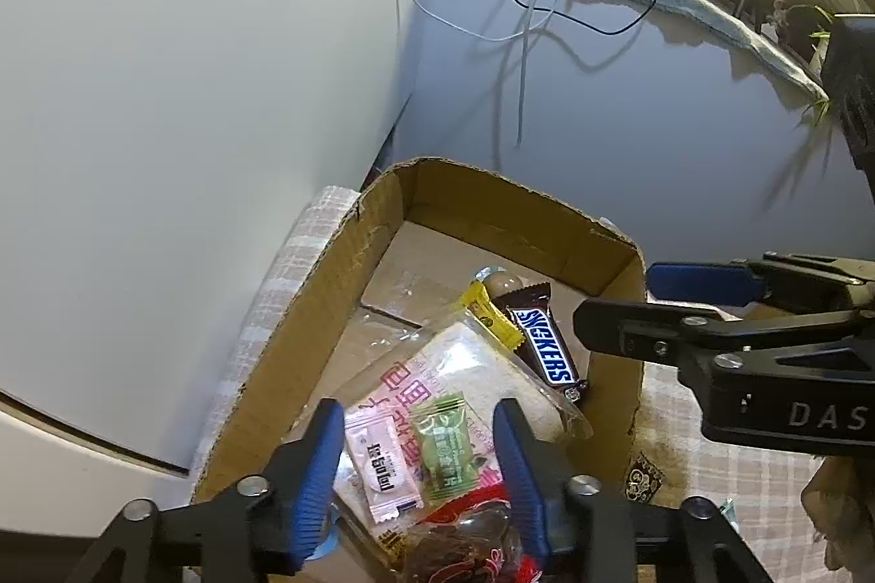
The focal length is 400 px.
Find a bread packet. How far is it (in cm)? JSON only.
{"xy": [479, 367], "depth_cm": 18.6}
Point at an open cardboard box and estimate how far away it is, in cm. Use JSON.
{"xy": [492, 192], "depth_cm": 24.6}
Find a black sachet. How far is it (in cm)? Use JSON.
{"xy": [642, 475], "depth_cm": 21.2}
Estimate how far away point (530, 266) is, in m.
0.280
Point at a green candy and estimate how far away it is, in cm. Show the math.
Location: (445, 447)
Opposite edges: (418, 453), (471, 444)
Size in pixels = √((471 − 418)² + (453 − 444)²) = 54 px
Physical size ≈ 2.3 cm
Distance from the camera = focal length × physical size / size in pixels = 400 × 2.3 / 54 = 17.0 cm
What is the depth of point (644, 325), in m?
0.111
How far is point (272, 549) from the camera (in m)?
0.061
